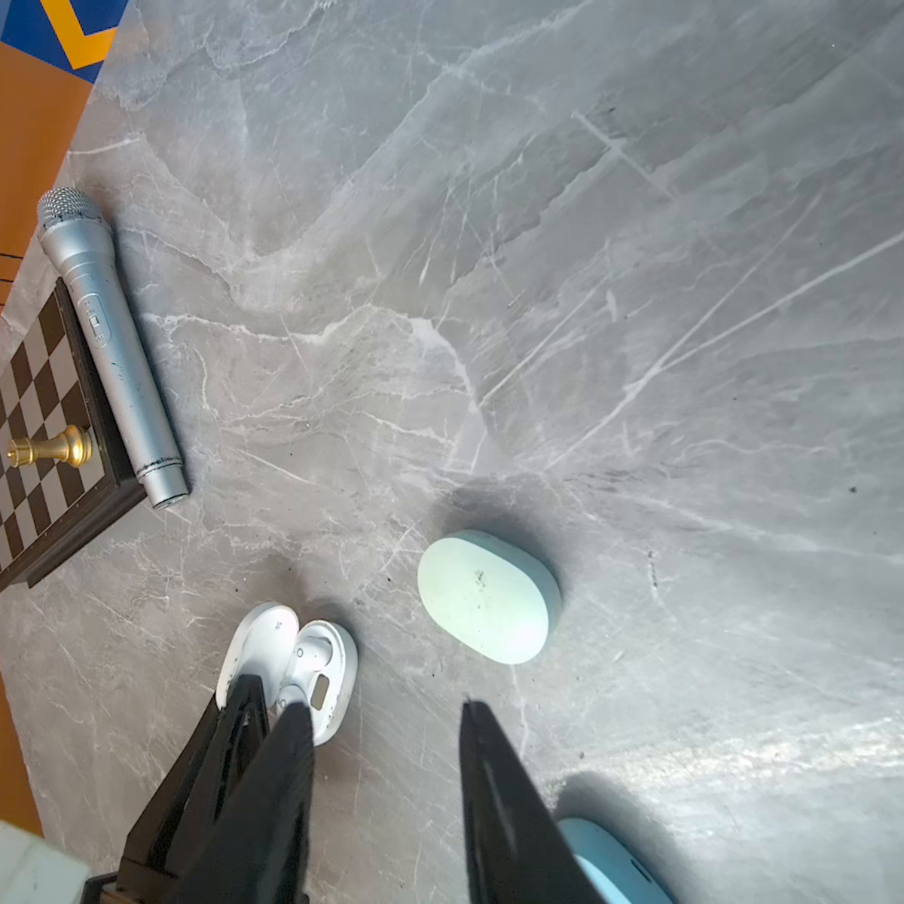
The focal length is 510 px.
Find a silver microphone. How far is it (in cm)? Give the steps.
Position in the image: (77, 242)
Opposite edges: (55, 188), (182, 496)
Span in pixels = sqrt((182 - 55)^2 + (496 - 188)^2) = 333 px
Actual span: about 23.0 cm
Depth = focal length * actual span / span in pixels = 510 * 23.0 / 333 = 35.2 cm
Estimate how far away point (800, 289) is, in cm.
16.0
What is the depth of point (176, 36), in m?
0.335
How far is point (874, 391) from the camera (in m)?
0.152
